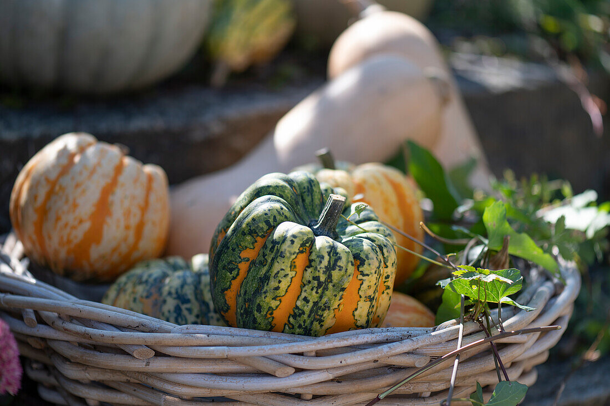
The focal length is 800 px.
Camera distance of the thin brown twig located at (x=459, y=351)?
A: 79 inches
B: 17 inches
C: 170 inches
D: 37 inches

B

What is the true 3D distance from the small striped gourd located at (x=301, y=259) to the green ivy leaf located at (x=486, y=285)?
A: 3 inches
B: 4 inches

B

Estimate depth: the small striped gourd located at (x=301, y=259).
A: 39 inches
B: 18 inches
C: 85 inches

B

Determine whether the orange and white striped pumpkin located at (x=90, y=208) or the green ivy leaf located at (x=486, y=285) is closer to the camera.
A: the green ivy leaf
B: the orange and white striped pumpkin

A

Farther one, point (x=435, y=283) or point (x=386, y=100)?
A: point (x=435, y=283)
B: point (x=386, y=100)

B

Range to point (x=57, y=265)?
A: 5 inches
B: 9 inches
C: 23 inches
D: 14 inches

C

Estimate how far the thin brown twig located at (x=459, y=351) lies from the orange and white striped pumpkin located at (x=90, y=208) in the physical scene.
A: 11 inches
B: 7 inches

A

I'd like the distance from the camera to point (x=300, y=180).
A: 38 inches
B: 20 inches

B

